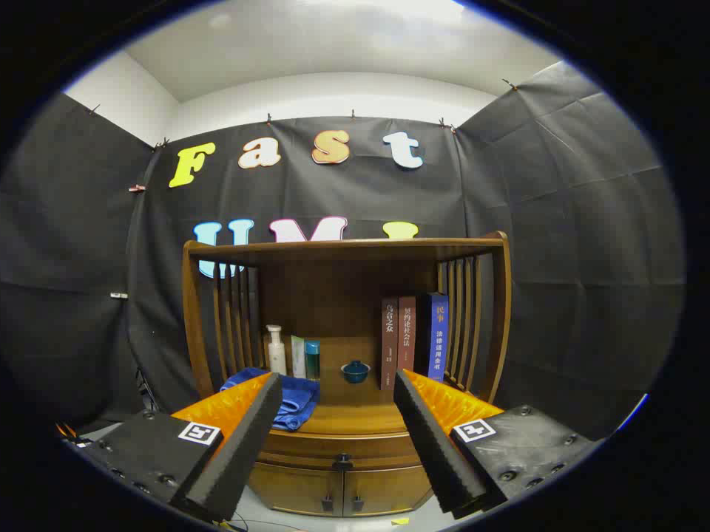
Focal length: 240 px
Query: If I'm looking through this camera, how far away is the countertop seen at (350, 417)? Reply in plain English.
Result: 0.391 meters, roughly.
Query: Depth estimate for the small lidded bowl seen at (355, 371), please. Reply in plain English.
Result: Close to 0.559 meters.
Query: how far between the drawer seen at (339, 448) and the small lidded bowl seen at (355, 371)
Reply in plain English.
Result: 0.260 meters or so.
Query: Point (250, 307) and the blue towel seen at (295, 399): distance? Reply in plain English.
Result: Close to 0.380 meters.
